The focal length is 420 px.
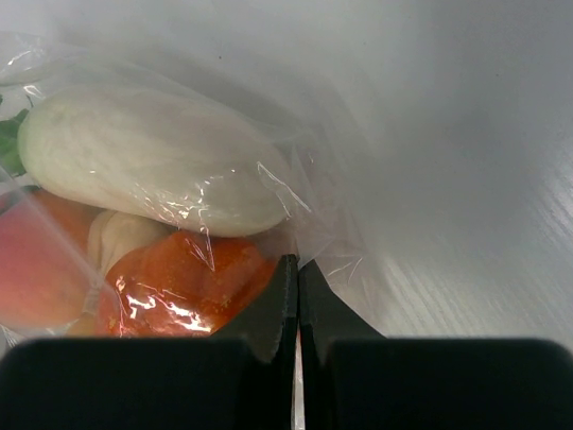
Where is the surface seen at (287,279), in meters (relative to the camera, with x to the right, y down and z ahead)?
(0.000, 0.018, 0.119)

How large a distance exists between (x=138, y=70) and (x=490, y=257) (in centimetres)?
17.9

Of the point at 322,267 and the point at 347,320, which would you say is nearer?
the point at 347,320

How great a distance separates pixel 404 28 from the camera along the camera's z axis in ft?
0.46

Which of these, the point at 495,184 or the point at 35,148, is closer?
the point at 495,184

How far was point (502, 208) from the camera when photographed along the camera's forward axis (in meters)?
0.14

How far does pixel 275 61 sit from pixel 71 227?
10.6cm

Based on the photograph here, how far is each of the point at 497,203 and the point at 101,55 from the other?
7.86 inches

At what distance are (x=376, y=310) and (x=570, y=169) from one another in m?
0.09

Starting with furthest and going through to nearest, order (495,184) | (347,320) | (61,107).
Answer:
1. (61,107)
2. (495,184)
3. (347,320)

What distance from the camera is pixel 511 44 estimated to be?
0.415 feet

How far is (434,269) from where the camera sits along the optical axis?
155 mm

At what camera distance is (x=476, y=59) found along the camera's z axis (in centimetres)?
13.2

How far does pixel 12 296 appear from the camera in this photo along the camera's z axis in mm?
183

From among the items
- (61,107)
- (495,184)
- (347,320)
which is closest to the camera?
(347,320)

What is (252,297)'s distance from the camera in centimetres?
14.3

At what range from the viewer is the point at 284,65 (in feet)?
0.55

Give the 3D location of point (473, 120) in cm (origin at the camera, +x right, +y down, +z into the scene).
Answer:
(6.3, -3.2, 13.7)

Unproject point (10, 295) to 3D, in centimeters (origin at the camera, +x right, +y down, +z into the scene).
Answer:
(-12.0, 3.5, 18.4)

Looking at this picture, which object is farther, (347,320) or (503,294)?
(503,294)

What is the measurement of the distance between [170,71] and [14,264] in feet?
0.36

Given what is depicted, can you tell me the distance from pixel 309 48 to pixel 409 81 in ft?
0.14

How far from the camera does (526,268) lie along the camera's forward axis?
5.50 inches
